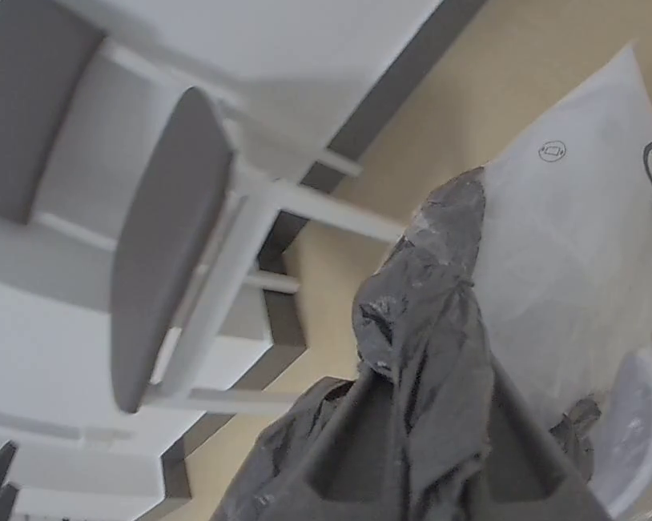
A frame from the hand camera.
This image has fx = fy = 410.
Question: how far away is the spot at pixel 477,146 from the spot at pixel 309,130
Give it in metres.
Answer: 0.378

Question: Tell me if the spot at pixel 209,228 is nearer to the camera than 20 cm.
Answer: no

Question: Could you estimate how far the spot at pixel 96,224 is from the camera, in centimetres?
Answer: 82.6

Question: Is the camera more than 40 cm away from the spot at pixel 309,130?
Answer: yes

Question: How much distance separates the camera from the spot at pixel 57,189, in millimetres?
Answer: 825

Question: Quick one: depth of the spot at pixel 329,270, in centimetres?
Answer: 97.3

